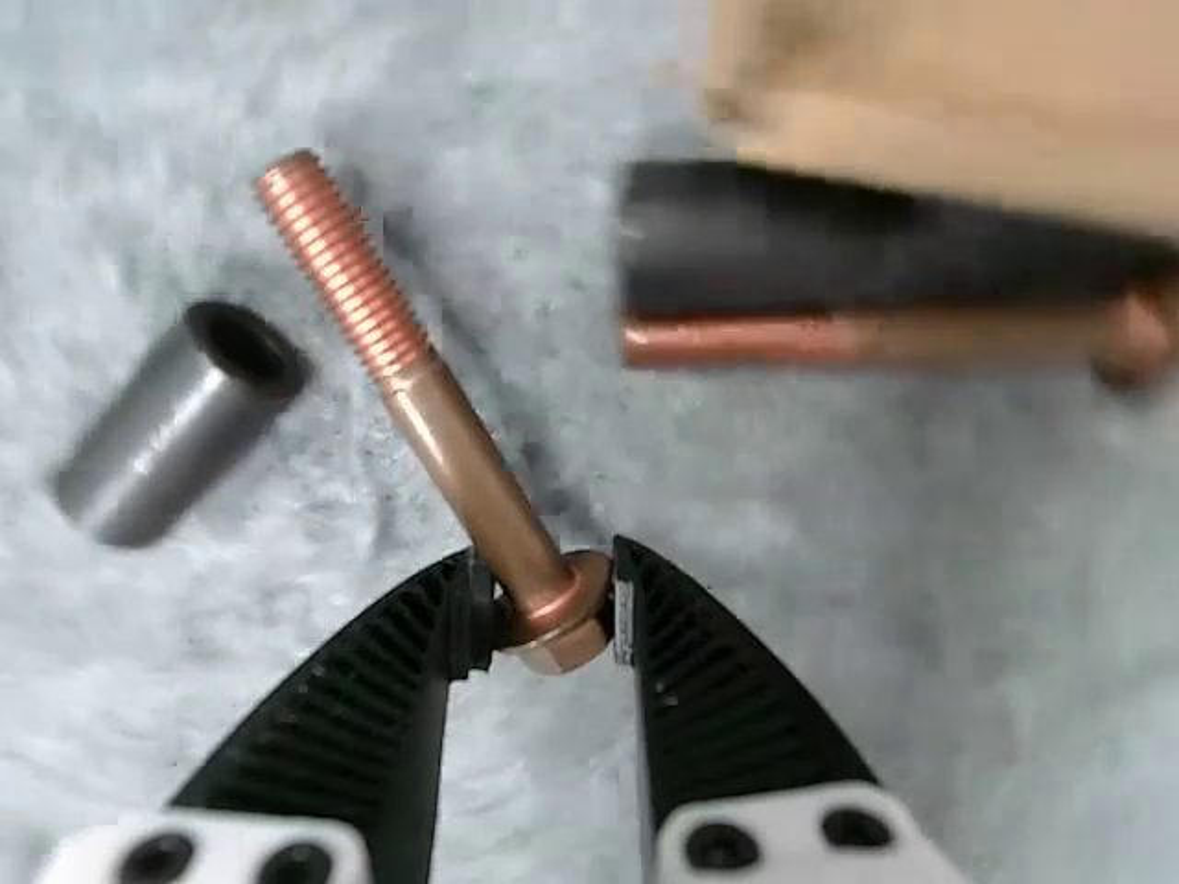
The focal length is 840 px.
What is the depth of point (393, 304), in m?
0.109
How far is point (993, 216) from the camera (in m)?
0.113
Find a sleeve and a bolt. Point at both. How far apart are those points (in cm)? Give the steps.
Sleeve: pixel (177, 426), depth ~ 12.5 cm
Bolt: pixel (415, 396), depth ~ 11.0 cm
Difference in the image plane ~ 3.8 cm
Depth difference = 12.5 - 11.0 = 1.5 cm
Total distance = sqrt(difference in the image plane**2 + depth difference**2) = sqrt(3.8**2 + 1.5**2) = 4.1 cm
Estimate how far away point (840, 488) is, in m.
0.136
